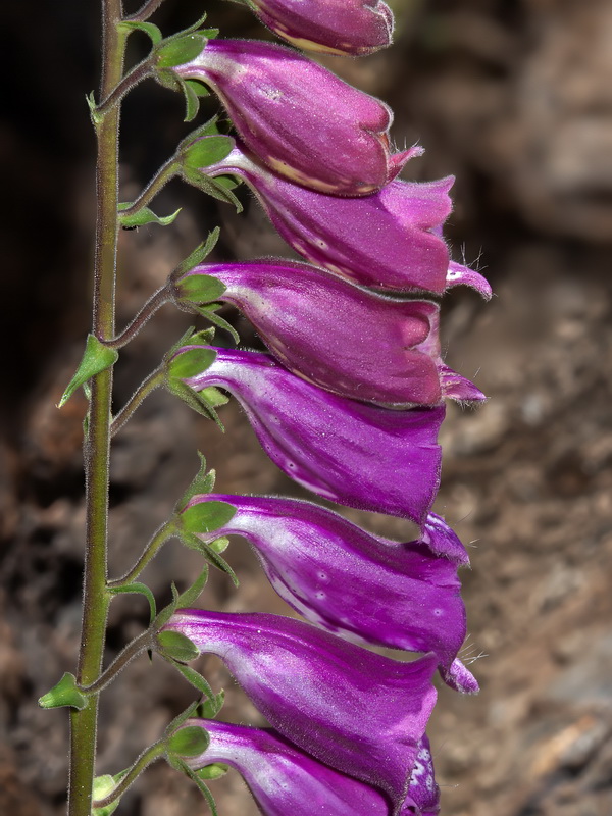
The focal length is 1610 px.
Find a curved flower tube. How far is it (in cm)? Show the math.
Location: (344, 326)
Edges: (194, 268), (481, 397)
Size in the image = √((481 − 194)² + (397 − 268)²) = 315 px
Actual size ≈ 4.8 cm
Depth = focal length × actual size ÷ size in the image = 1610 × 4.8 ÷ 315 = 24.5 cm
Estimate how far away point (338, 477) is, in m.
0.252
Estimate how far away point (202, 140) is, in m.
0.241
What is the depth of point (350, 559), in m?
0.259
